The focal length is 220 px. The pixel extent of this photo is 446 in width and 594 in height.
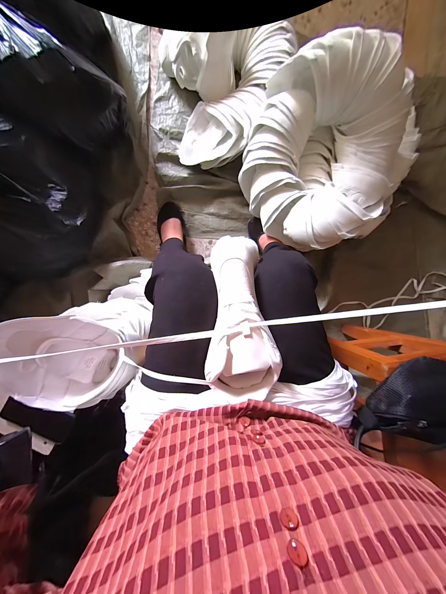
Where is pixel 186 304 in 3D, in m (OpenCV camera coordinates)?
(-0.055, 0.012, 0.323)

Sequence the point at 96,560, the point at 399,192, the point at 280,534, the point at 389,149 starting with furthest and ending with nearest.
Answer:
the point at 399,192 → the point at 389,149 → the point at 96,560 → the point at 280,534

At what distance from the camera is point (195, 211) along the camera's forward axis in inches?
31.32

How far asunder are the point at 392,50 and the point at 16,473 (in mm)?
1028

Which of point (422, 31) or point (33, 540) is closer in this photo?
point (33, 540)

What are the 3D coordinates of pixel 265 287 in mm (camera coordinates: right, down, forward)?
(68, -15, 346)

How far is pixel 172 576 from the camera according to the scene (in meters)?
0.14

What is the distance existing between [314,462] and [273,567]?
0.08m

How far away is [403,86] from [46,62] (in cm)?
84.0

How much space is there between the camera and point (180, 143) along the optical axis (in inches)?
30.47

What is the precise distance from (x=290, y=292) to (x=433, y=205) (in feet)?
3.60

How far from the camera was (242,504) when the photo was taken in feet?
0.55

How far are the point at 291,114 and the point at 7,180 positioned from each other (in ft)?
2.44

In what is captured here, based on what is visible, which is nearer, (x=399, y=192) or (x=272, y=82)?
(x=272, y=82)

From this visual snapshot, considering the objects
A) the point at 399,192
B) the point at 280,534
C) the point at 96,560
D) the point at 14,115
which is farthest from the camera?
the point at 399,192

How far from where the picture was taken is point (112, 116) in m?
0.60

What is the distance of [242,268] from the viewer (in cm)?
31.8

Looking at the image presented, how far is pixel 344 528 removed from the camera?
0.493ft

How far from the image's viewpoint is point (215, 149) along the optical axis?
0.74m

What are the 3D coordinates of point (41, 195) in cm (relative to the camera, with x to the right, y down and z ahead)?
(-49.1, -27.5, 58.6)

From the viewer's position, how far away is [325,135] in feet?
2.23

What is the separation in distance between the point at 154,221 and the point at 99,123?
0.30m

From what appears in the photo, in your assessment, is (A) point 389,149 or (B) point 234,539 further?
(A) point 389,149
